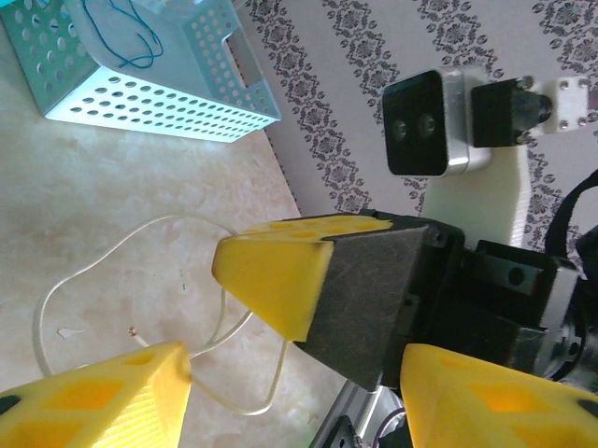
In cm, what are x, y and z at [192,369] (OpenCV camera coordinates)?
(-8.6, 12.2, 31.3)

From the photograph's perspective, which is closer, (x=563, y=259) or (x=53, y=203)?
(x=563, y=259)

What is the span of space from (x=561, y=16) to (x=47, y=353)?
723 millimetres

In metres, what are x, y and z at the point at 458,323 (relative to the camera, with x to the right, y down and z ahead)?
(0.057, 0.033, 0.127)

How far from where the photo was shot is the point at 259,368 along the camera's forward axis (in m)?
0.387

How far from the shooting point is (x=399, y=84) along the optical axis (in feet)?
0.503

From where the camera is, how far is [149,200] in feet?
1.143

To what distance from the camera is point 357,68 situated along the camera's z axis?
651 mm

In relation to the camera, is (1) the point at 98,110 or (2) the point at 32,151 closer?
(2) the point at 32,151

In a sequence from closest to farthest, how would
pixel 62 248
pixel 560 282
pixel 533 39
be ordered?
pixel 560 282 → pixel 62 248 → pixel 533 39

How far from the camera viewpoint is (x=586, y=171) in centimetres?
53.0

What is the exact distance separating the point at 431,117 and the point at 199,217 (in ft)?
0.976

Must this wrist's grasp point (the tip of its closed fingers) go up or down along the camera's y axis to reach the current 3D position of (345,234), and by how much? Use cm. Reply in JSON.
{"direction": "up", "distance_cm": 3.2}

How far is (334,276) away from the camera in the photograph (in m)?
0.114

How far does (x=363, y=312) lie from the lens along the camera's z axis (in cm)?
11.9

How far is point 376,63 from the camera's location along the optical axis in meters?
0.637

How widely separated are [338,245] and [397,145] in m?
0.073

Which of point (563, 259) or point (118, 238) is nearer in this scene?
point (563, 259)

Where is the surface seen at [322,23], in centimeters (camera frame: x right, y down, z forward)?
(5.5, -37.2, 66.7)

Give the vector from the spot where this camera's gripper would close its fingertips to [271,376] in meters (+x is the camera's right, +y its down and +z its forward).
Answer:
(-0.024, 0.129, 0.305)

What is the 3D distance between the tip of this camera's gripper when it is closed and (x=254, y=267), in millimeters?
36

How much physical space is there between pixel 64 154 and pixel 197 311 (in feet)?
0.570

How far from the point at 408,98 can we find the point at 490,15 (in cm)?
55.3

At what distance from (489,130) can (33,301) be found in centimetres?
26.6

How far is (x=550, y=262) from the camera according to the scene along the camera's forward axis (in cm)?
11.3

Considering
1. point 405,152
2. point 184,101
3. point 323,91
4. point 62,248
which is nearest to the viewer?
point 405,152

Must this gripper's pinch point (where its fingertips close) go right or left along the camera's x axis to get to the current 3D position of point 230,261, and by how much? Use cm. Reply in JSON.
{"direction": "left", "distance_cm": 2.2}
